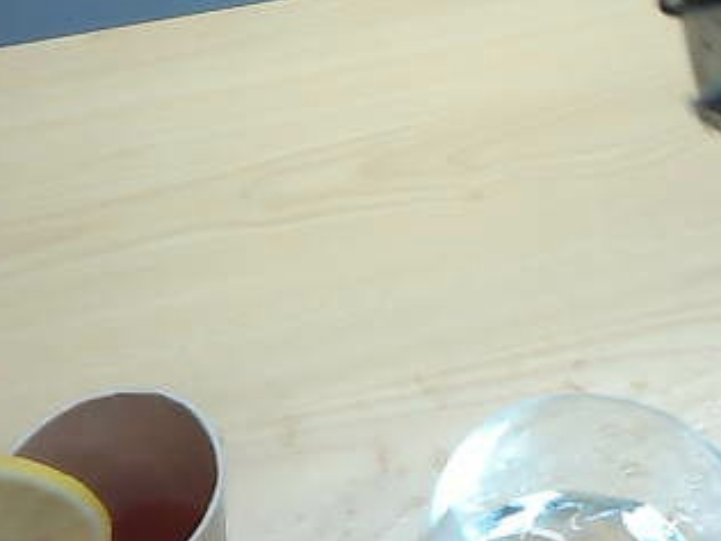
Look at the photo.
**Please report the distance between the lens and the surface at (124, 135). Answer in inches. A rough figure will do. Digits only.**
24

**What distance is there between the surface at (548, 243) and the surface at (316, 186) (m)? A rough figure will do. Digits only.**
0.13

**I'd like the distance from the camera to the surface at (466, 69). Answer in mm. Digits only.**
644

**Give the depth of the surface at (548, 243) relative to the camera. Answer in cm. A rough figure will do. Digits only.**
53

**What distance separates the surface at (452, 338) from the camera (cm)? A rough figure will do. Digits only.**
49

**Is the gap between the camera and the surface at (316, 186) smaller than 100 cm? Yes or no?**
Yes.

